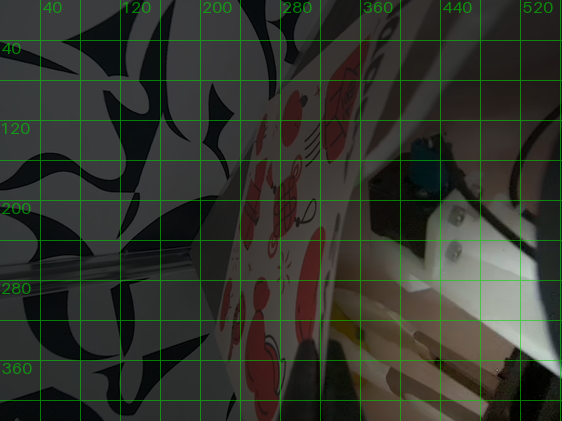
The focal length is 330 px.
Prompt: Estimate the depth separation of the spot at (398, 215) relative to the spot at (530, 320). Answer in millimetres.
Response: Estimated 31 mm.

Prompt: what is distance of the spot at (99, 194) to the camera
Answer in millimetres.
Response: I'd say 503 mm.

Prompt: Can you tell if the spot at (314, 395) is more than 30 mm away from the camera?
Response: yes

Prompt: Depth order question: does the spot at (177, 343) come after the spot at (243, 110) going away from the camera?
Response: yes

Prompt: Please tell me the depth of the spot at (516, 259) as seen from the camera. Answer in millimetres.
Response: Its depth is about 113 mm.

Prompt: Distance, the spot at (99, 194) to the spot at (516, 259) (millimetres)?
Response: About 519 mm apart.

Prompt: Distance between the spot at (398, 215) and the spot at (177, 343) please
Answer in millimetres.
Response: I'd say 556 mm.

